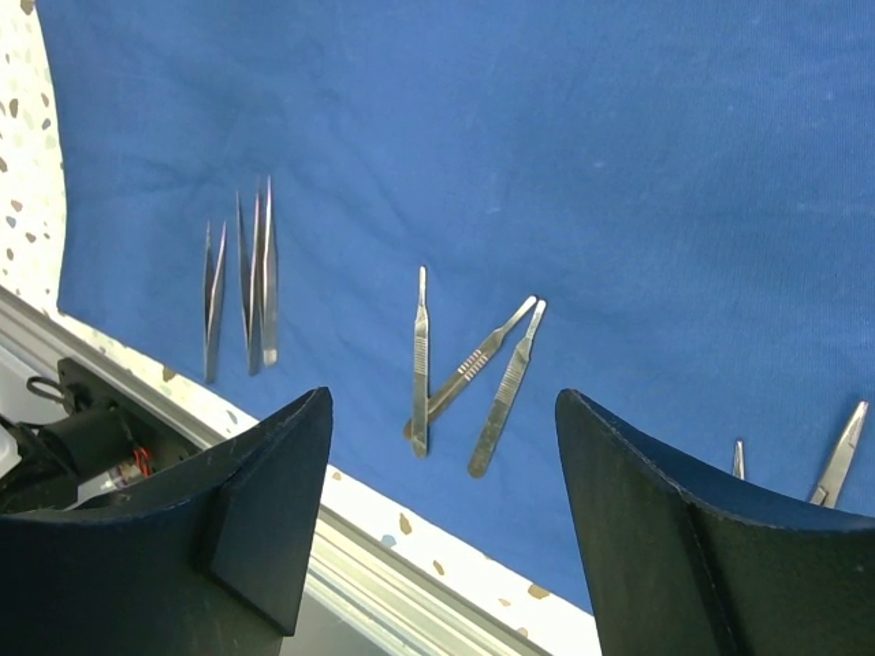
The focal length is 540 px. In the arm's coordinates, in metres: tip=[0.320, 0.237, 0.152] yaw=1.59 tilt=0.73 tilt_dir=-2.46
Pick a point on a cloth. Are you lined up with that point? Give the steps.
Cloth: at (651, 164)
Going straight down, the gripper lands at: (580, 297)
Gap right in the picture ~ 0.027 m
Gap up in the picture ~ 0.061 m
Picture right, in the arm's axes = (cos(yaw), sin(yaw)) = (cos(1.59), sin(1.59)) = (-0.019, 1.000)
Picture up, in the arm's axes = (-sin(yaw), cos(yaw)) = (-1.000, -0.019)
Move = gap right * picture right + gap up * picture up = 0.027 * (-0.019, 1.000) + 0.061 * (-1.000, -0.019) = (-0.062, 0.026) m
New position = tip + move = (0.320, 0.237) + (-0.062, 0.026) = (0.258, 0.263) m
Distance to move = sqrt((-0.062)**2 + 0.026**2) = 0.067 m
Lined up (within 0.02 m)? 0.067 >= 0.02, so no
